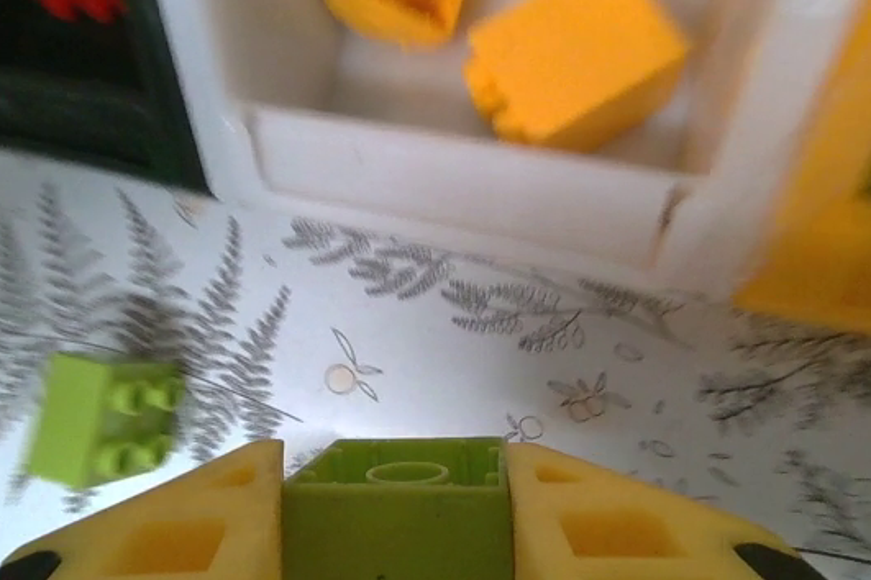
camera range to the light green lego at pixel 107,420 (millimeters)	162
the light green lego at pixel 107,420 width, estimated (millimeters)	36
